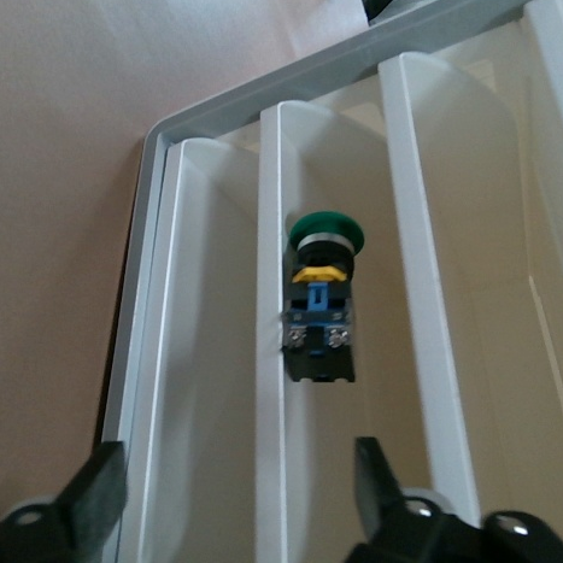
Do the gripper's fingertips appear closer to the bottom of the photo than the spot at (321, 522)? no
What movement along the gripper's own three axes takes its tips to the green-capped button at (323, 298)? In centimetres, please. right 3.1, then up 5.2, then forward 2.8
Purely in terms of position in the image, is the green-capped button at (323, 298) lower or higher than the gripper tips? higher
